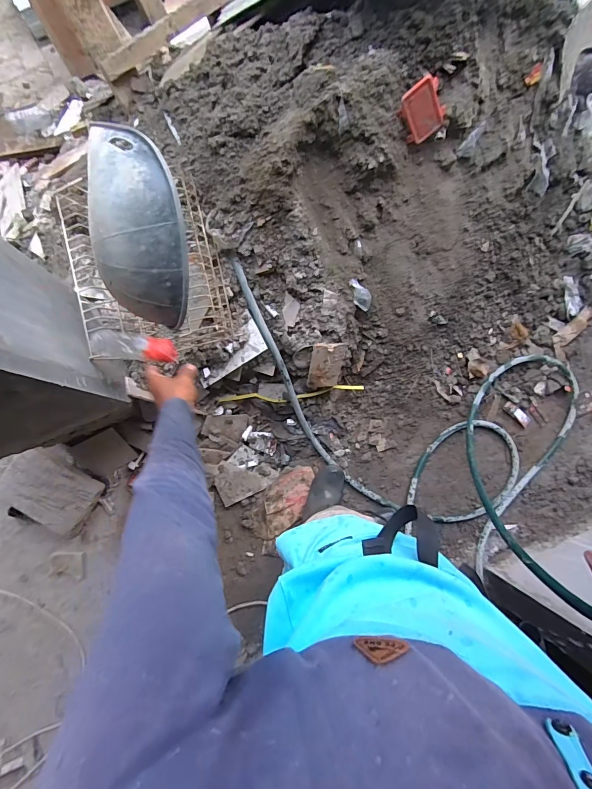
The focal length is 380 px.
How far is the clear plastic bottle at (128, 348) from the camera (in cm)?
85.9
